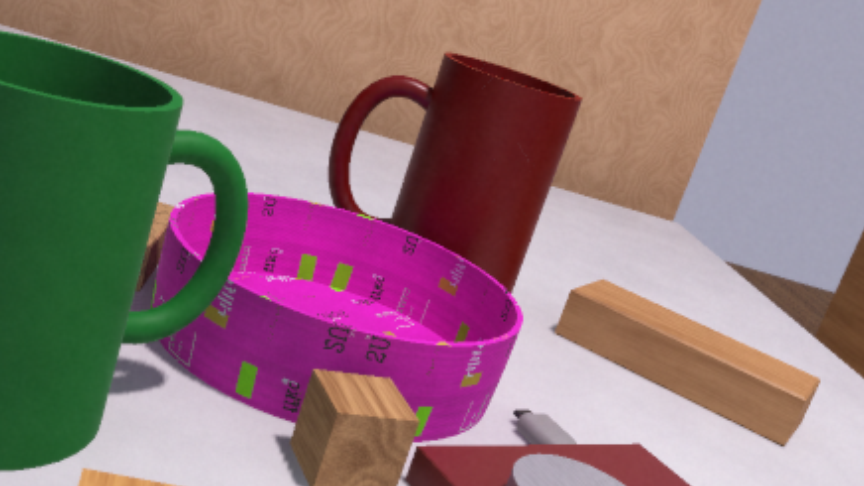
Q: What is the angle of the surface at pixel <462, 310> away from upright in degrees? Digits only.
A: 3
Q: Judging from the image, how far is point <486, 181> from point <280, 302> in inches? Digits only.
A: 5.8
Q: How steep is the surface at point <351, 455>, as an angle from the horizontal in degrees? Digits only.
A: 90
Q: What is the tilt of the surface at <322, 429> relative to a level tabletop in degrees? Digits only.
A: 89
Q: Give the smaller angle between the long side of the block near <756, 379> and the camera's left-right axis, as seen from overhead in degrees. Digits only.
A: 30
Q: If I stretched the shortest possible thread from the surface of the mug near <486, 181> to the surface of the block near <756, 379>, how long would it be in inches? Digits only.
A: 1.1
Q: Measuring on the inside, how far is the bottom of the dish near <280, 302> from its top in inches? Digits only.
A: 1.4
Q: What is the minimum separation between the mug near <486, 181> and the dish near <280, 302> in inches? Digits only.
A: 0.2
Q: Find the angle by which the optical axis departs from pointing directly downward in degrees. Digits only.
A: 75
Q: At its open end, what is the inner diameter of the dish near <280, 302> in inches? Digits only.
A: 5.2
